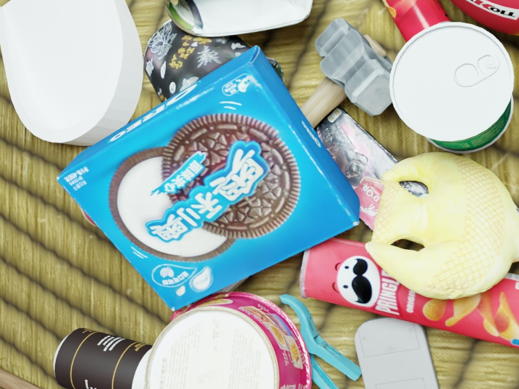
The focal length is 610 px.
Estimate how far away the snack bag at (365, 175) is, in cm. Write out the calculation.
Edges: (331, 112), (422, 197)
Real span ≈ 13.5 cm
Span in pixels = √((422 − 331)² + (197 − 112)²) = 125 px
Depth = focal length × real span / span in pixels = 610 × 13.5 / 125 = 65.9 cm
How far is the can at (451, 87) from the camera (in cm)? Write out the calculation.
Edges: (453, 21), (453, 153)
Real span ≈ 12.3 cm
Span in pixels = 153 − 21 = 132 px
Depth = focal length × real span / span in pixels = 610 × 12.3 / 132 = 56.8 cm
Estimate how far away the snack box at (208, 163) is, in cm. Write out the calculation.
Edges: (112, 243), (309, 123)
Real span ≈ 23.3 cm
Span in pixels = √((309 − 112)² + (243 − 123)²) = 231 px
Depth = focal length × real span / span in pixels = 610 × 23.3 / 231 = 61.5 cm
